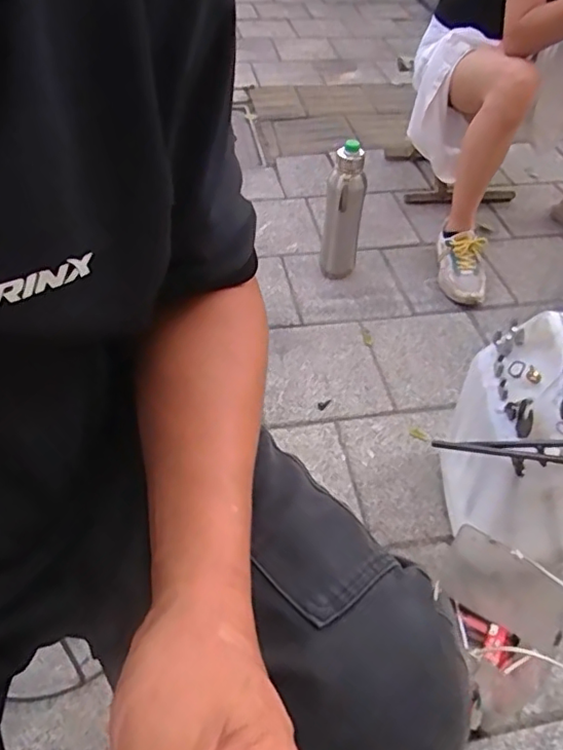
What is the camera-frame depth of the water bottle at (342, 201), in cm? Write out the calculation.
Edge pixels: (351, 139), (336, 280)
True span parallel to the image plane ≈ 30.2 cm
Apparent span = √((351 − 336)² + (280 − 139)²) = 142 px
Focal length ≈ 580 px
Distance = focal length × true span ÷ apparent span = 580 × 30.2 ÷ 142 = 123.4 cm
